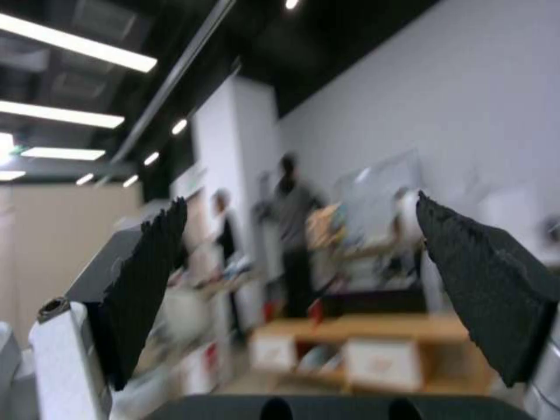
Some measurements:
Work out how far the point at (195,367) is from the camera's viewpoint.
Approximately 258 centimeters.
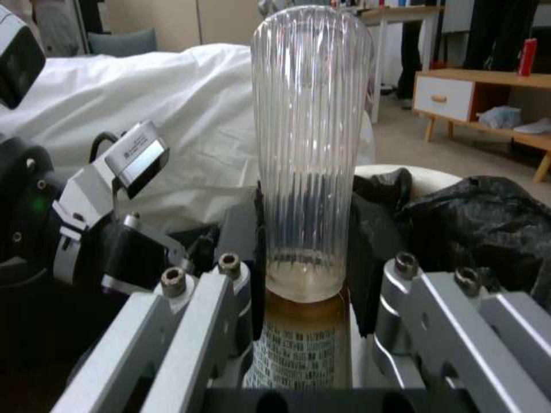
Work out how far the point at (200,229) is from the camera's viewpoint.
Approximately 51 centimeters.
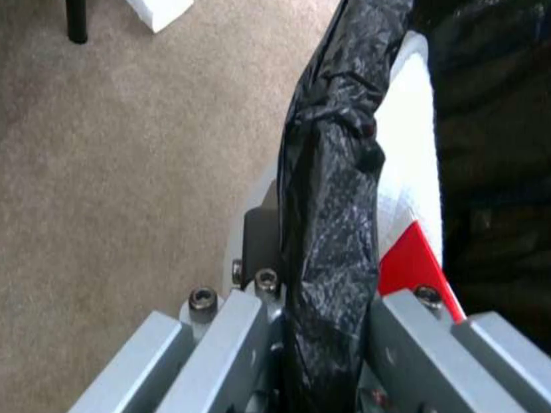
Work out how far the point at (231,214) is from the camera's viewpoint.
Approximately 49 centimeters.
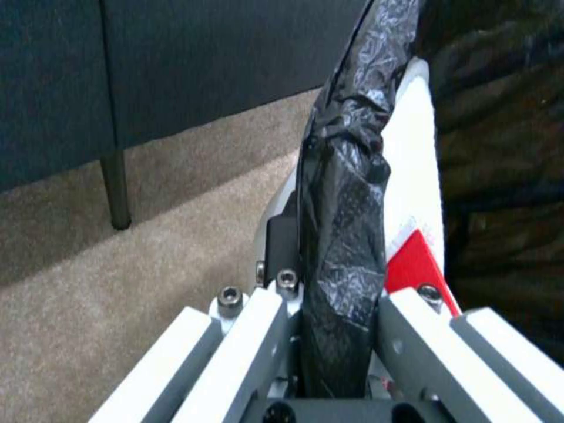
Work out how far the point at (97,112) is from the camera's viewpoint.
Approximately 25 centimeters.
